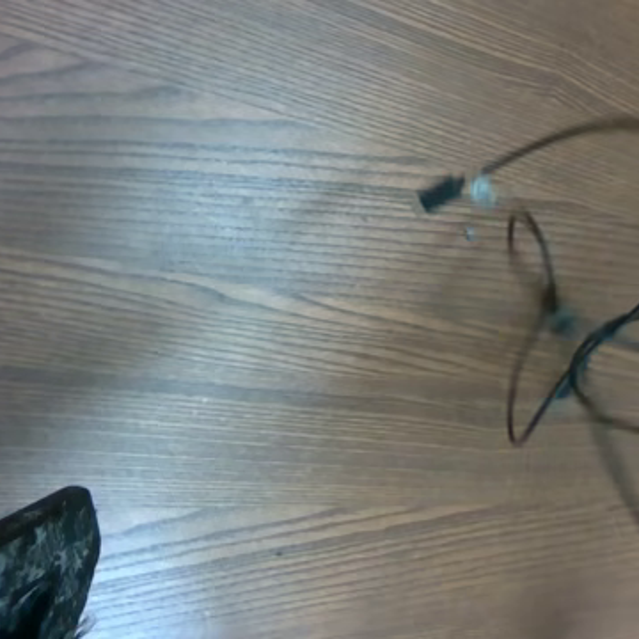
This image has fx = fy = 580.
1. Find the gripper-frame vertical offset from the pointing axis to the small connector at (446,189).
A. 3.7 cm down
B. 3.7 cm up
A.
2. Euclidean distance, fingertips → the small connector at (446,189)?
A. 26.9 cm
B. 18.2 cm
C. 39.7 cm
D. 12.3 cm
C.
